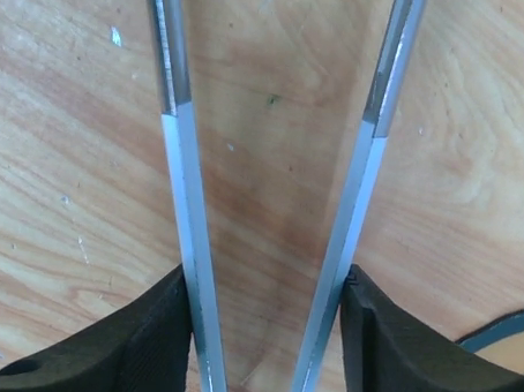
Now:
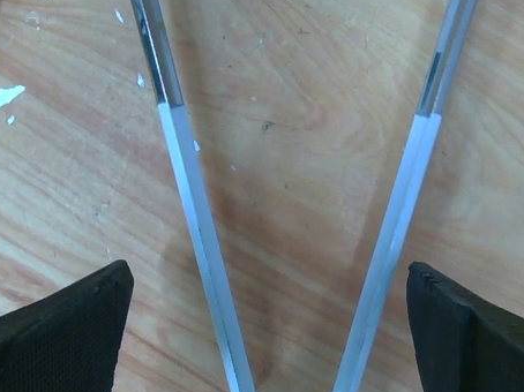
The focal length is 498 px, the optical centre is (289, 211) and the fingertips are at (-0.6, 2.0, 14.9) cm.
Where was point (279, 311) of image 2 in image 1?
[276, 300]
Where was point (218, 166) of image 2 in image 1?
[213, 145]
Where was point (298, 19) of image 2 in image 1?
out of view
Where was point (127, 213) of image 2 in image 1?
[103, 199]
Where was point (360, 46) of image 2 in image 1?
[386, 10]
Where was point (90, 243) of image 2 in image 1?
[58, 233]
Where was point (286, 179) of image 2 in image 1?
[290, 160]
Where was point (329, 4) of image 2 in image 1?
out of view
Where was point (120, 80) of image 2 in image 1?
[89, 34]
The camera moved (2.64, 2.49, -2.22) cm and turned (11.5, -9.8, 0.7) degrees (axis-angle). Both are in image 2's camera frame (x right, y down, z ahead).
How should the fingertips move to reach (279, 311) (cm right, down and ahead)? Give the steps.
Same point in image 1: (276, 300)
Lens distortion: small
With the camera's turn undone = (276, 300) rotated by (-11.5, 9.8, -0.7) degrees = (366, 410)
Disparity in y = 410 - 311 = 99 px
Pixels from centre = 410 - 211 = 199 px
Depth = (focal length · move down - pixels from centre · move ahead) / disparity = (498 · 2.49 - 199 · (-2.22)) / 99 = (1240.02 - (-441.78)) / 99 = 1681.8 / 99 = 17.0 cm
Right of the camera = (x - centre x) · depth / focal length = (279 - 289) · 17.0 / 498 = -0.3 cm
Down from the camera = (y - centre y) · depth / focal length = (311 - 211) · 17.0 / 498 = 3.4 cm
From the fingertips = (right, down, depth) - fingertips = (-0.3, 3.4, 17.0) - (-0.6, 2.0, 14.9) = (0.3, 1.4, 2.1) cm
Would closing now pinch that exact spot? no
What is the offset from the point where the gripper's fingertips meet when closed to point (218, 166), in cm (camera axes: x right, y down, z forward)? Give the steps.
Same point in image 1: (213, 145)
Lens distortion: small
With the camera's turn undone = (213, 145) rotated by (-11.5, 9.8, -0.7) degrees = (299, 246)
Disparity in x = 299 - 218 = 81 px
Pixels from centre = 299 - 289 = 10 px
Depth = (focal length · move right - pixels from centre · move ahead) / disparity = (498 · 2.64 - 10 · (-2.22)) / 81 = (1314.72 - (-22.2)) / 81 = 1336.92 / 81 = 16.5 cm
Right of the camera = (x - centre x) · depth / focal length = (218 - 289) · 16.5 / 498 = -2.4 cm
Down from the camera = (y - centre y) · depth / focal length = (166 - 211) · 16.5 / 498 = -1.5 cm
From the fingertips = (right, down, depth) - fingertips = (-2.4, -1.5, 16.5) - (-0.6, 2.0, 14.9) = (-1.8, -3.5, 1.6) cm
Would closing now pinch that exact spot? no
